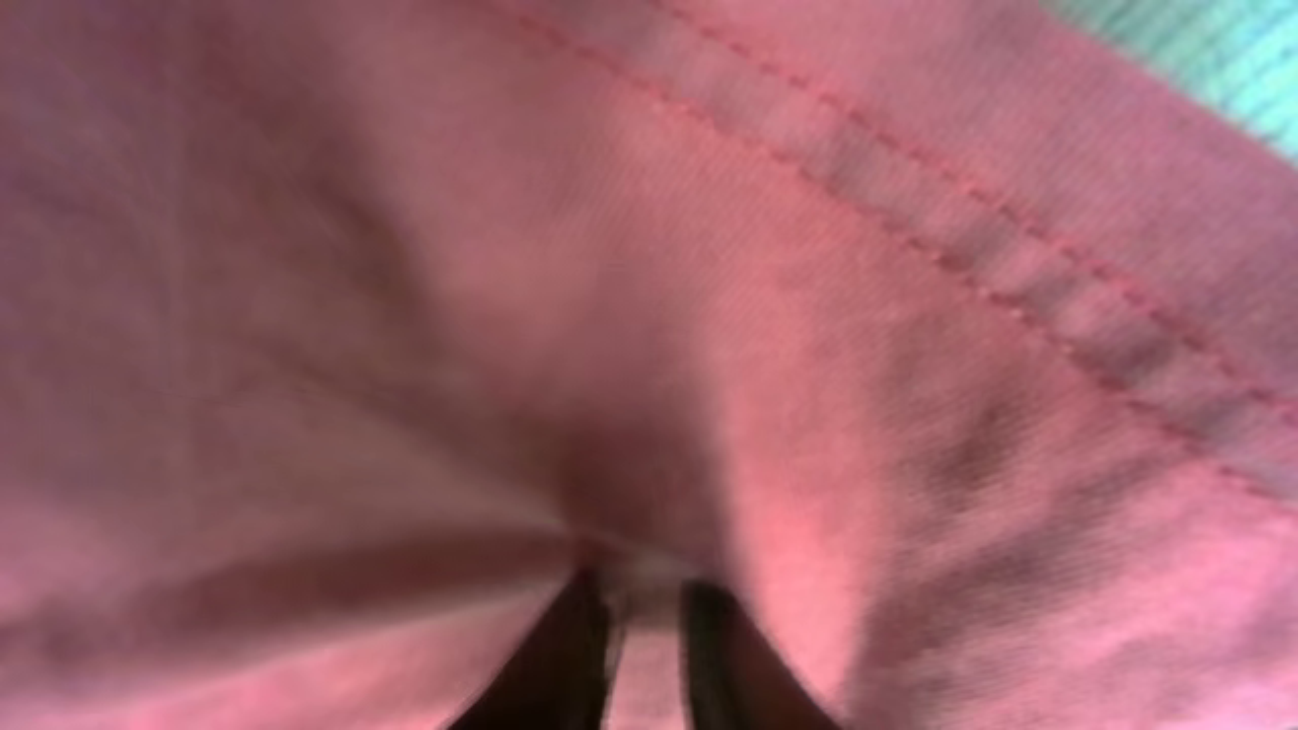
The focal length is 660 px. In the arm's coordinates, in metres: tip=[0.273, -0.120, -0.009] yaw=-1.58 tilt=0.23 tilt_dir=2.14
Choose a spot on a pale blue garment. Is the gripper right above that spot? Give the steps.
Pale blue garment: pixel (1213, 43)
Going straight down, the gripper lands at: (643, 597)
Gap right in the picture ≈ 0.044 m
Gap up in the picture ≈ 0.073 m
Picture right, in the arm's axes = (cos(yaw), sin(yaw)) = (cos(-1.58), sin(-1.58)) = (-0.009, -1.000)
Picture up, in the arm's axes = (-sin(yaw), cos(yaw)) = (1.000, -0.009)
Move = gap right · picture right + gap up · picture up = 0.044 · (-0.009, -1.000) + 0.073 · (1.000, -0.009) = (0.073, -0.045) m
Goal = tip + move = (0.273, -0.120) + (0.073, -0.045) = (0.346, -0.165) m
Distance to move = √(0.073² + (-0.045)²) = 0.086 m
Lined up (within 0.02 m)? 0.086 ≥ 0.02, so no
